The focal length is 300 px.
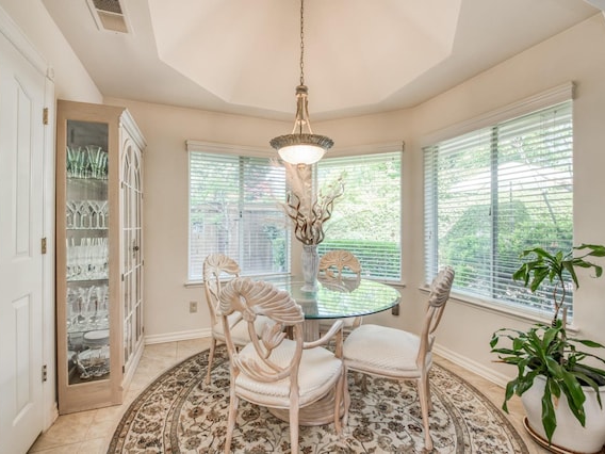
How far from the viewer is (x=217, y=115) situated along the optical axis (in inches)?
136

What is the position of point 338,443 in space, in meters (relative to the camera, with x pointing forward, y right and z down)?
(1.72, 0.20, 1.25)

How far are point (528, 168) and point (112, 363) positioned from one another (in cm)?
339

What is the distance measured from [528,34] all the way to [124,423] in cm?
381

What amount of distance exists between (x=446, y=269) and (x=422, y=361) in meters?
0.56

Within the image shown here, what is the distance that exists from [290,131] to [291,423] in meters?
3.18

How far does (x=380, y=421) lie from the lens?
6.34 feet

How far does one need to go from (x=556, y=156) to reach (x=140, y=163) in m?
3.50

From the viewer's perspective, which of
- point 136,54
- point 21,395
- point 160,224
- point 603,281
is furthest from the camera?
point 160,224

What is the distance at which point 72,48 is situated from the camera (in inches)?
86.4

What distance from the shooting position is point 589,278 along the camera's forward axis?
1.98 m

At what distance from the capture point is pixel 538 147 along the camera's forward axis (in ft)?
7.48

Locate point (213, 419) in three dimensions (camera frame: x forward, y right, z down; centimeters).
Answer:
(191, -58, 125)

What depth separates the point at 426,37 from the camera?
2.47 metres

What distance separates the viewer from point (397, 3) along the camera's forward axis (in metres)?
2.33

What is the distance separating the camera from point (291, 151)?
2219 mm

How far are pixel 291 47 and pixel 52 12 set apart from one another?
1.83 meters

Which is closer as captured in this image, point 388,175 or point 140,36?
point 140,36

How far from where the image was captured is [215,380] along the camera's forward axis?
7.84 feet

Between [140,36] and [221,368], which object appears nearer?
[140,36]

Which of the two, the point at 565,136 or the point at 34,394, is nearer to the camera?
the point at 34,394

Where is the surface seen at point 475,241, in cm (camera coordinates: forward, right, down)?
(274, 155, 13)

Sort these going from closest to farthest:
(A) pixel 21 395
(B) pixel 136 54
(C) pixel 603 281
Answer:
(A) pixel 21 395, (C) pixel 603 281, (B) pixel 136 54
